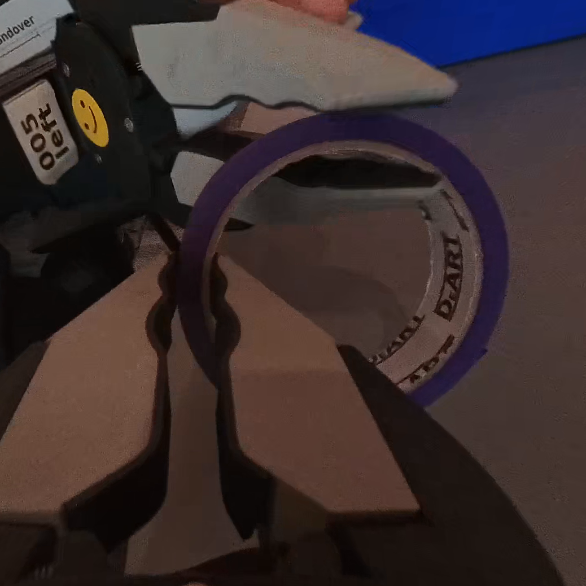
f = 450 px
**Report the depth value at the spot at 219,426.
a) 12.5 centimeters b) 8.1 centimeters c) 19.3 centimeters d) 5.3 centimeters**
b

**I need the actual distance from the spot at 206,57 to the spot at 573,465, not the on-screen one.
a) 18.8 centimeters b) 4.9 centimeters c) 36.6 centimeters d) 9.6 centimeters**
a

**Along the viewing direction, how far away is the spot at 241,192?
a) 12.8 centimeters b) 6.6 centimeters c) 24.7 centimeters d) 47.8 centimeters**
a

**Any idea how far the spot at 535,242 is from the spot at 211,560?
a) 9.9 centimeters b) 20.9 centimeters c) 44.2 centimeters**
b

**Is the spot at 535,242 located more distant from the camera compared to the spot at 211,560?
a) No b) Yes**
b

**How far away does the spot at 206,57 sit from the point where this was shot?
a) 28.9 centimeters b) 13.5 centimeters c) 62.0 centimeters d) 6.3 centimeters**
b

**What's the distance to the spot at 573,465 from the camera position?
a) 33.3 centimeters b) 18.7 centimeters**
b

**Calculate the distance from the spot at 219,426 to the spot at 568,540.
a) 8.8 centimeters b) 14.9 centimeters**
b

